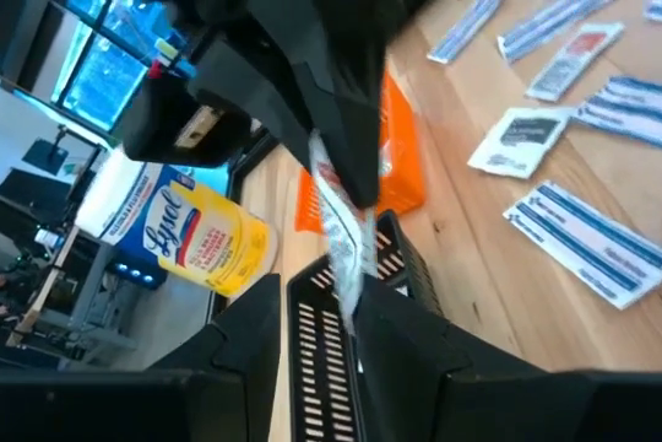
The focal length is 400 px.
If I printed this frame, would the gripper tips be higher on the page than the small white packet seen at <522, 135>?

No.

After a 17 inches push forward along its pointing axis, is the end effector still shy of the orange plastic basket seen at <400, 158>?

No

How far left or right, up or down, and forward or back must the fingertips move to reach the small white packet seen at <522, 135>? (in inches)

Should be 6.4 inches right, 0.7 inches up and 7.6 inches forward.

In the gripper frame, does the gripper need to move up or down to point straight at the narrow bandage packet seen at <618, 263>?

For pointing at the narrow bandage packet seen at <618, 263>, the required vertical shift in the gripper's frame is down.

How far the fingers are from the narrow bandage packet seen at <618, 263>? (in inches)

7.4 inches in a straight line.

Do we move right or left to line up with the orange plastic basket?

Hmm, right.

